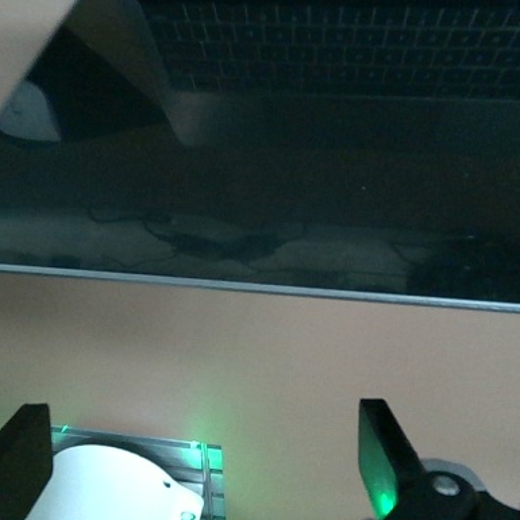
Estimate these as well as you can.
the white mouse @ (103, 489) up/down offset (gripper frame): down 8.6 inches
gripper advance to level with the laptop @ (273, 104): 1.8 inches
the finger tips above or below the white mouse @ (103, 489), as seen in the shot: above
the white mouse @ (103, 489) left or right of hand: left
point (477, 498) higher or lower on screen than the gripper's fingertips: lower
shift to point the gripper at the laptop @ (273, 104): right 0.9 inches; up 4.0 inches
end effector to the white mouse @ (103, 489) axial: 11.7 inches
